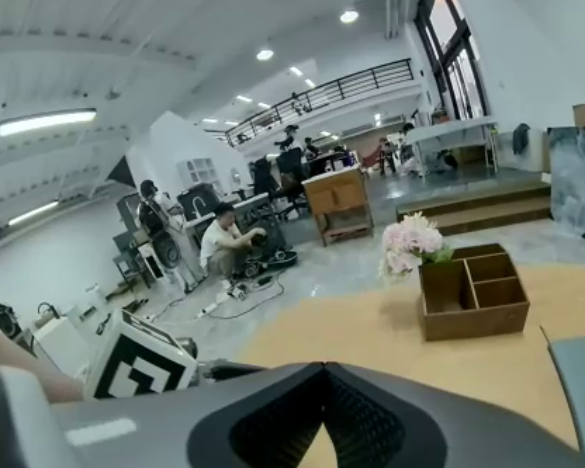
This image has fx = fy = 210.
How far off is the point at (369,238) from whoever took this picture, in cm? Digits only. 211
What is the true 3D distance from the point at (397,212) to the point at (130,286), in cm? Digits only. 554
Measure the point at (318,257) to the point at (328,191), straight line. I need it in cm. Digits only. 67
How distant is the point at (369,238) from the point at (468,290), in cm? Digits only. 186
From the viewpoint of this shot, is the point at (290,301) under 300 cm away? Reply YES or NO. YES
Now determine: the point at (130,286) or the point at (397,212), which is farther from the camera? point at (130,286)
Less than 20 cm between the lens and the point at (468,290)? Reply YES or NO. NO
